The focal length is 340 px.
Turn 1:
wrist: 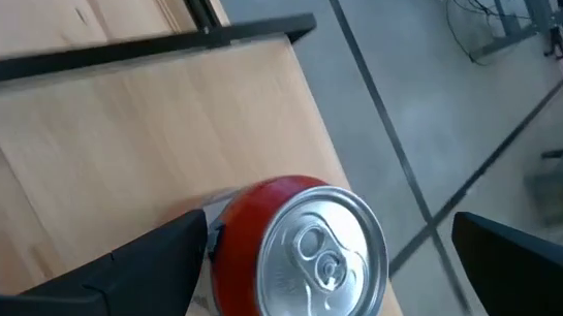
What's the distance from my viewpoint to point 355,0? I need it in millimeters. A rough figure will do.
1879

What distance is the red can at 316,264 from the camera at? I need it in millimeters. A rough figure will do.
102

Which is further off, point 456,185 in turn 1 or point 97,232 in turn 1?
point 456,185 in turn 1

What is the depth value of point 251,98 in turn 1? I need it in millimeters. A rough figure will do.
245

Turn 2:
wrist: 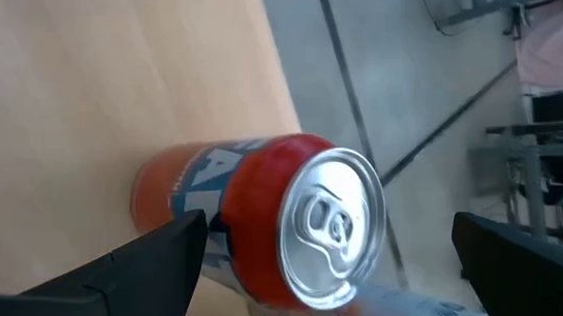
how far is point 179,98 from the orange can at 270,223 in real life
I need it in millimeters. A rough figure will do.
132

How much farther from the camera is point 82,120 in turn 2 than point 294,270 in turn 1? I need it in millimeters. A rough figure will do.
75

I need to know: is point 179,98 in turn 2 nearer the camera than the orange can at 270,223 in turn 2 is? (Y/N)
N

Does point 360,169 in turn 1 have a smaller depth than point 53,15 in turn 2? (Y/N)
N

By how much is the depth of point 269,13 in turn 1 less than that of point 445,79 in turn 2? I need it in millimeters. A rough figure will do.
1114

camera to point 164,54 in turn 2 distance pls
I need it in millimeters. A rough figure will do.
199

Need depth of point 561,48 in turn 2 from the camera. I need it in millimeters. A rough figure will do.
3451

